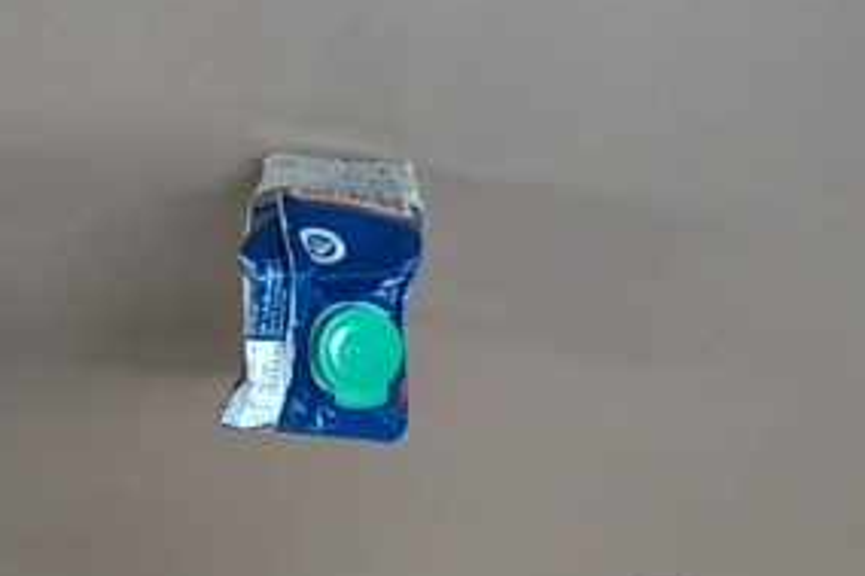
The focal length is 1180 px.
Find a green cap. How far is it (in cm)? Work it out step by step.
Location: (354, 336)
Opposite edges: (357, 303), (357, 406)
Size in pixels = 406 − 303 = 103 px
Physical size ≈ 3.7 cm
Distance = focal length × physical size ÷ size in pixels = 1180 × 3.7 ÷ 103 = 42.4 cm
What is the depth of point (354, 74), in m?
0.594
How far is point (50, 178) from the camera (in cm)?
60.0
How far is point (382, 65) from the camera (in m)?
0.593
